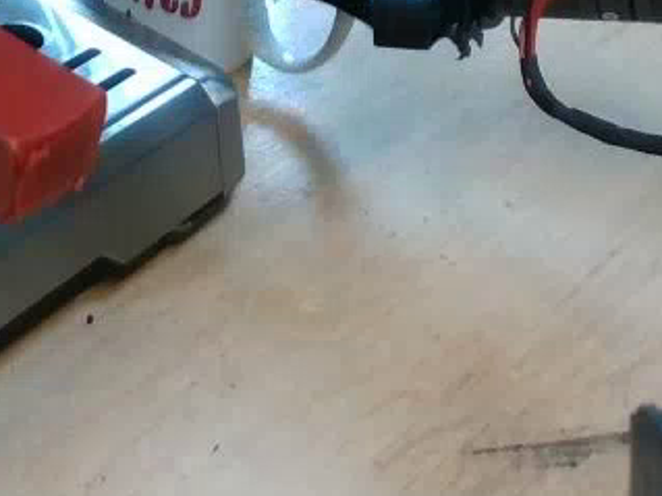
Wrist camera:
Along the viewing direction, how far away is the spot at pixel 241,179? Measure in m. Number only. 0.487
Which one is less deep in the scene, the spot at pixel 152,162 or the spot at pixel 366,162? spot at pixel 152,162
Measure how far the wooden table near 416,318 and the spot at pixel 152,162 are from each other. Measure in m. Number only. 0.110
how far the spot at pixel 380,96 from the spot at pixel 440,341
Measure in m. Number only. 0.148
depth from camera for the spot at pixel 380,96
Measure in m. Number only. 0.551
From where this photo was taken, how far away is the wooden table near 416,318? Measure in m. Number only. 0.448
